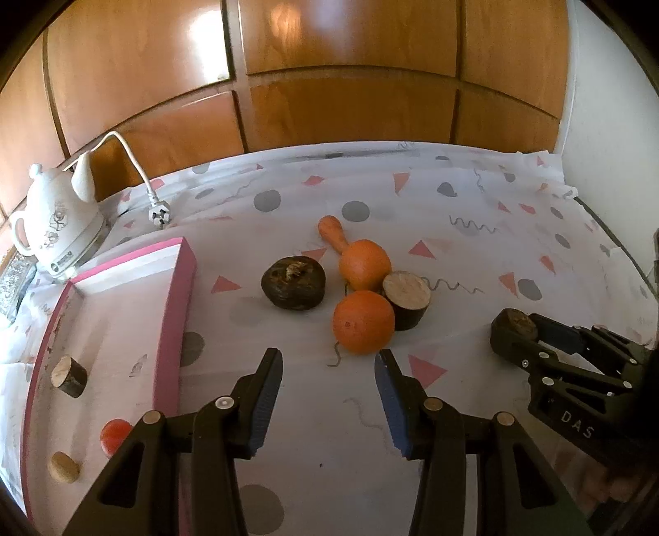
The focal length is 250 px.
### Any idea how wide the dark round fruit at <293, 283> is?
4.7 cm

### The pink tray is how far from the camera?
18.2 cm

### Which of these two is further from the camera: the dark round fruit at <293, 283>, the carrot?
the carrot

